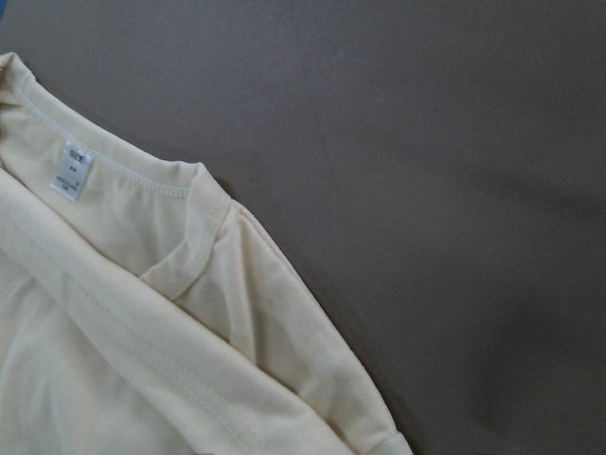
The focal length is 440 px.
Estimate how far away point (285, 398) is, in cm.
17.4
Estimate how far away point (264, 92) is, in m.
0.189
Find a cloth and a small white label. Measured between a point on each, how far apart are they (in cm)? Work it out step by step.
Cloth: at (163, 331), depth ≈ 19.7 cm
Small white label: at (68, 182), depth ≈ 22.8 cm
Gap across the image ≈ 9.2 cm
Depth gap = 22.8 − 19.7 = 3.1 cm
Distance = √(gap across the image² + depth gap²) = √(9.2² + 3.1²) = 9.7 cm
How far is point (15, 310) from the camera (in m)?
0.239
